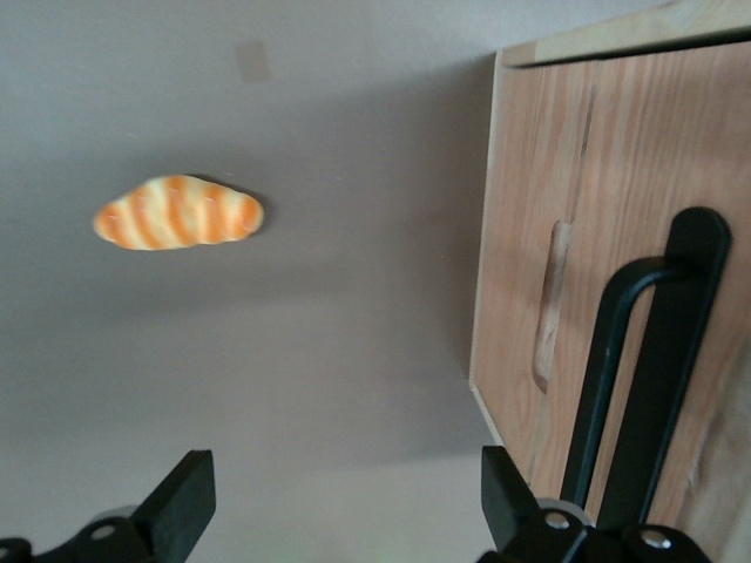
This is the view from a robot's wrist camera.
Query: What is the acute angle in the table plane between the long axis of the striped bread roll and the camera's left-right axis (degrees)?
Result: 5
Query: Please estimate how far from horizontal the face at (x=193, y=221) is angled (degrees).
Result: 11
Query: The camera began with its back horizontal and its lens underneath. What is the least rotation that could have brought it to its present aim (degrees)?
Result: 22
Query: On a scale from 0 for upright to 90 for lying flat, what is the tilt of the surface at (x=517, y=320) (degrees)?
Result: 0
